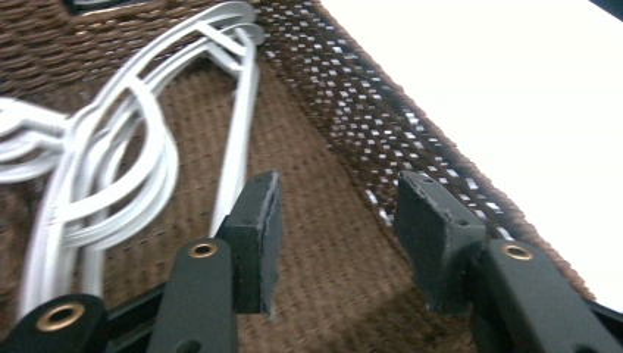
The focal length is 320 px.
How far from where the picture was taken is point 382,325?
236 mm

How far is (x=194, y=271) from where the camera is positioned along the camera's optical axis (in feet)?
0.20

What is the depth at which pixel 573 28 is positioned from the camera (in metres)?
0.53

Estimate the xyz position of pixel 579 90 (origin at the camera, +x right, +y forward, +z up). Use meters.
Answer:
(0.372, 0.439, 0.120)

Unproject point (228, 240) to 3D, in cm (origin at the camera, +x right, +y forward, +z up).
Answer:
(-1.9, 7.3, -1.5)

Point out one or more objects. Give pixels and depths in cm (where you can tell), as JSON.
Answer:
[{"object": "hangers", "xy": [125, 158]}, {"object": "basket wall", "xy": [382, 147], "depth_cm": 24.4}]

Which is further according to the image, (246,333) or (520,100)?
(520,100)

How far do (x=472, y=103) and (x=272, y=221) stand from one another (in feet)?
1.26

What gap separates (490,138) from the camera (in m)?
0.36

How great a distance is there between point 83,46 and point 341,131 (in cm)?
25.2

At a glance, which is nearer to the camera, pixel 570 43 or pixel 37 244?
pixel 37 244

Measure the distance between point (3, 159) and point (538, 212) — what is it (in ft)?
1.41

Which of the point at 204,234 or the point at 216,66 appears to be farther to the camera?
the point at 216,66

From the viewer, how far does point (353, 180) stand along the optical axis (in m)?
0.30

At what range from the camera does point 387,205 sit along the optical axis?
10.63 inches

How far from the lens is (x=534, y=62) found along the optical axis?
462mm

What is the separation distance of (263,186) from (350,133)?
0.20m

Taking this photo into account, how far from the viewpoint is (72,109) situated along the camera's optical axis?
0.30 m
